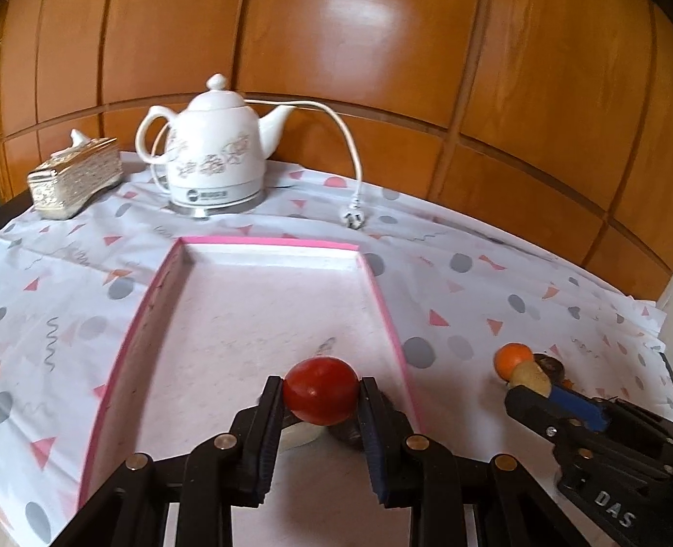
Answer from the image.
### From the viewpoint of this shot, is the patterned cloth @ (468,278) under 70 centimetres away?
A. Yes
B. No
A

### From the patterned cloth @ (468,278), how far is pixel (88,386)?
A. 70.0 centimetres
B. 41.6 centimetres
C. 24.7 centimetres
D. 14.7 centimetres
B

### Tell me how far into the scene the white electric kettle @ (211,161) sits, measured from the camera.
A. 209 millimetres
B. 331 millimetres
B

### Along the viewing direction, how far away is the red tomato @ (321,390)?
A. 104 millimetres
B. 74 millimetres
A

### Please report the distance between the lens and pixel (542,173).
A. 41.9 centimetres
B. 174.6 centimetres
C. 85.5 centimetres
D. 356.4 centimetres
A

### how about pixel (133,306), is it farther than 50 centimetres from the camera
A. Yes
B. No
B

